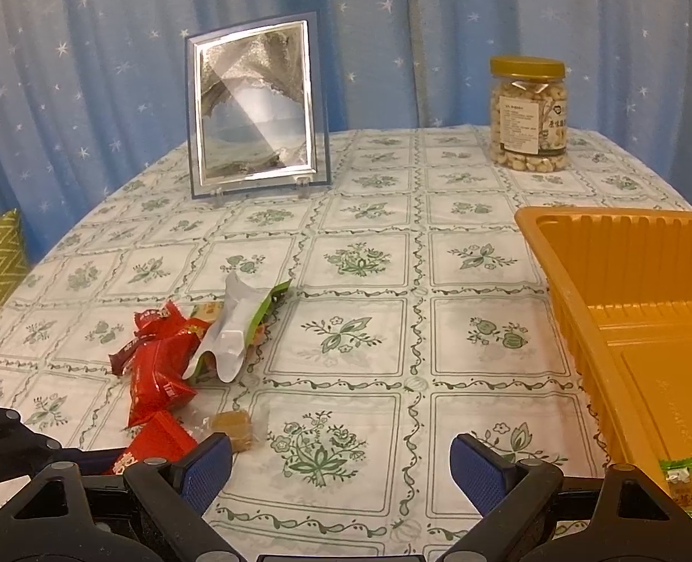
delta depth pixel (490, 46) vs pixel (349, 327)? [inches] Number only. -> 15.3
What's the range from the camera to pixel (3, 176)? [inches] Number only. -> 35.1
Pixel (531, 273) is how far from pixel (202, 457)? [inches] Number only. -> 10.8
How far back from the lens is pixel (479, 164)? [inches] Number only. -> 19.7
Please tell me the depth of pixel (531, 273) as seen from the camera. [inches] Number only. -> 11.8
